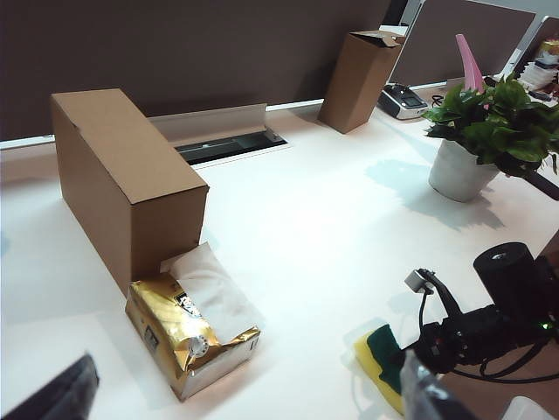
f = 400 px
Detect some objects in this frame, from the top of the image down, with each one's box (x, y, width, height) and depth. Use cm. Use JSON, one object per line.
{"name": "brown cardboard box", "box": [318, 31, 86, 103], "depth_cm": 98.3}
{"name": "pink plastic object", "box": [456, 34, 29, 59], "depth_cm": 102.1}
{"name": "green potted plant", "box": [424, 75, 135, 126], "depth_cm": 81.5}
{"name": "black electronic device", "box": [378, 83, 51, 36], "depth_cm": 130.4}
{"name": "brown cardboard box", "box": [52, 89, 157, 206], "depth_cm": 40.3}
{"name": "black electronic device", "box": [176, 129, 110, 35], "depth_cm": 87.2}
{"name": "gold foil package", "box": [126, 273, 134, 127], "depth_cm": 42.4}

